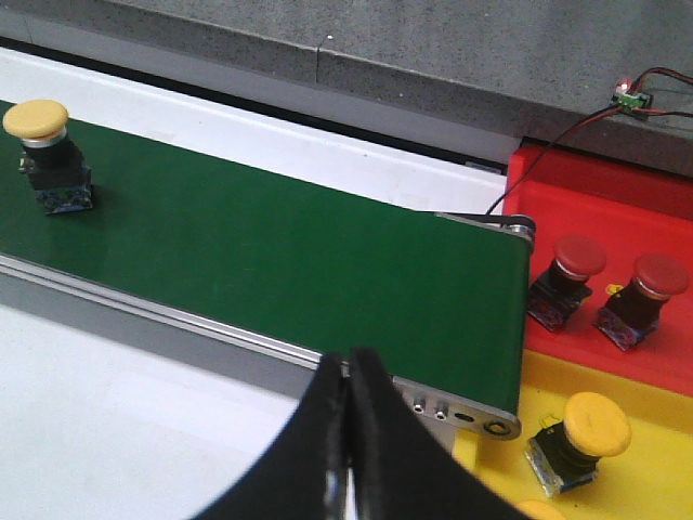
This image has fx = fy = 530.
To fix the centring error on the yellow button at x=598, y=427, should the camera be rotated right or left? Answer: Right
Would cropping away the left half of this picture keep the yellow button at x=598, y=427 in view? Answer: Yes
